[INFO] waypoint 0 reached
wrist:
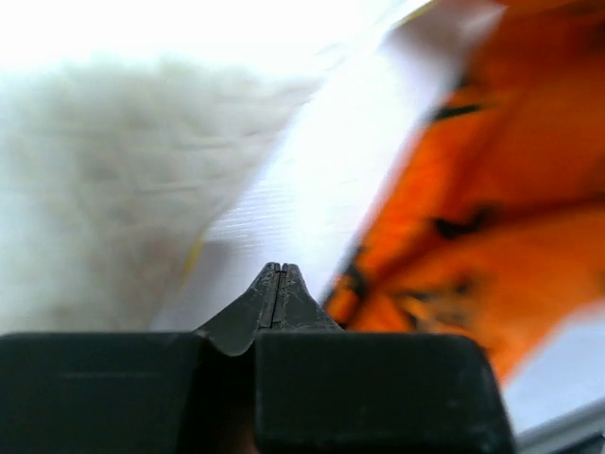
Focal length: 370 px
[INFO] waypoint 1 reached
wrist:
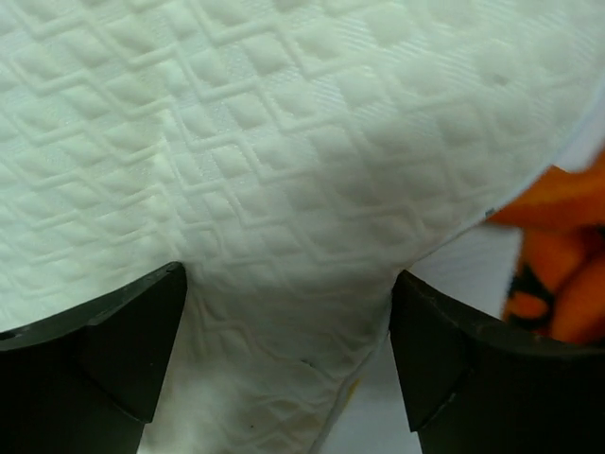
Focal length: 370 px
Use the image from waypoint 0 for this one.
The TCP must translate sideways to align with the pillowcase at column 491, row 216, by 116 mm right.
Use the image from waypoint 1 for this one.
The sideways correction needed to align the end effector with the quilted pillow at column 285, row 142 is 2 mm right.
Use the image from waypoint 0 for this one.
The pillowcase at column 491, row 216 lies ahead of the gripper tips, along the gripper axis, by 57 mm.
